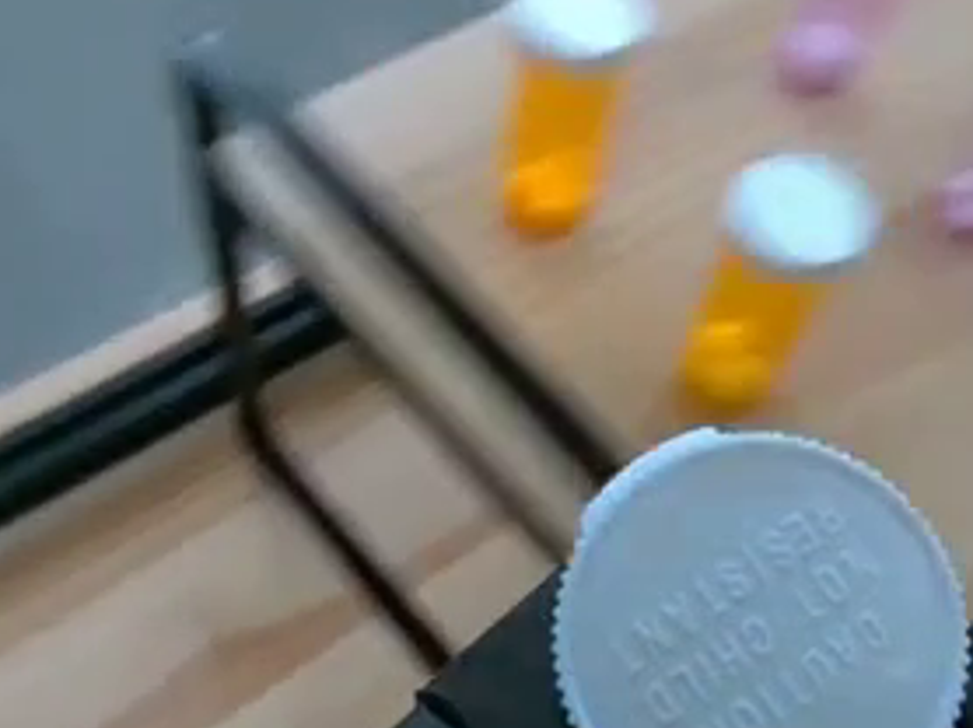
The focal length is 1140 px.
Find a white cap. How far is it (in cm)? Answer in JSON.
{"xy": [757, 614], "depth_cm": 7.2}
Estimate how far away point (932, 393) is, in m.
0.283
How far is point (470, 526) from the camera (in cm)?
40.3
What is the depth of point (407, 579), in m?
0.389
